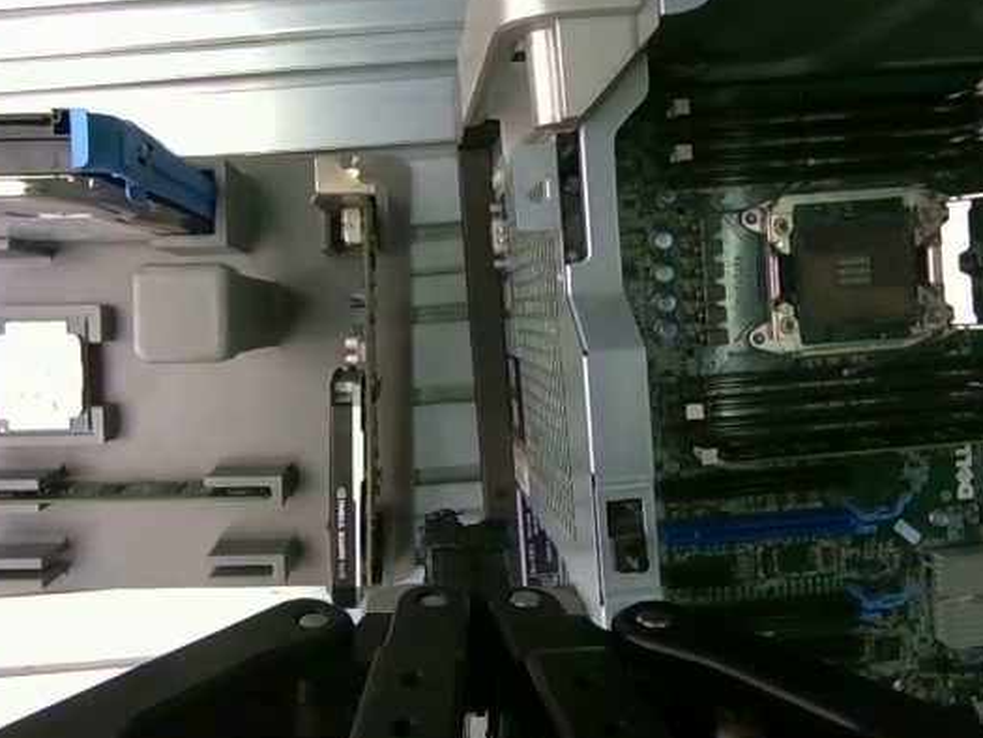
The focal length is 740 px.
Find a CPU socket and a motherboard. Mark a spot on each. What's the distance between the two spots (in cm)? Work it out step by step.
CPU socket: pixel (850, 259), depth ≈ 34.2 cm
Motherboard: pixel (822, 231), depth ≈ 34.2 cm
Gap across the image ≈ 1.9 cm
Depth gap = 34.2 - 34.2 = 0.0 cm
Straight-line distance = √(gap across the image² + depth gap²) = √(1.9² + 0.0²) = 1.9 cm
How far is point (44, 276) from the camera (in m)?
0.35
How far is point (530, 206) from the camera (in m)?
0.21
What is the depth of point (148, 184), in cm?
24.1
